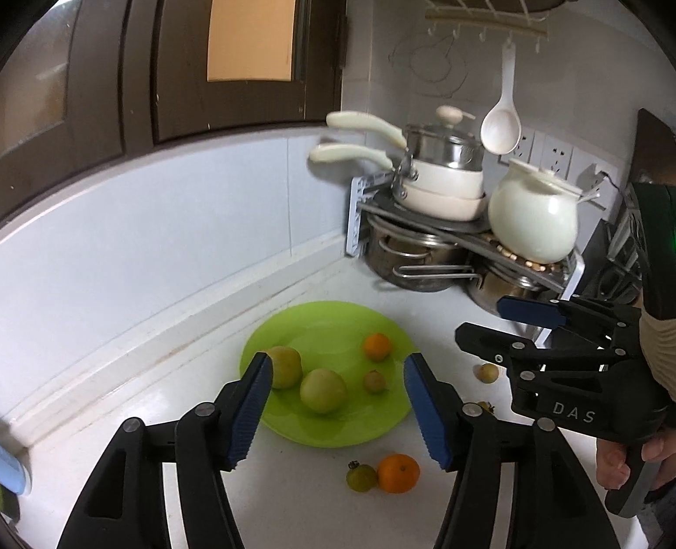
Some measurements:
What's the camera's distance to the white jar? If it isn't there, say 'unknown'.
11.1 inches
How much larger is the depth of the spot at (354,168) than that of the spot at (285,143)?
5.4 inches
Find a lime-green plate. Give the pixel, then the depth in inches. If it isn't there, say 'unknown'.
(337,318), 15.3 inches
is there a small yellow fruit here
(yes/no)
yes
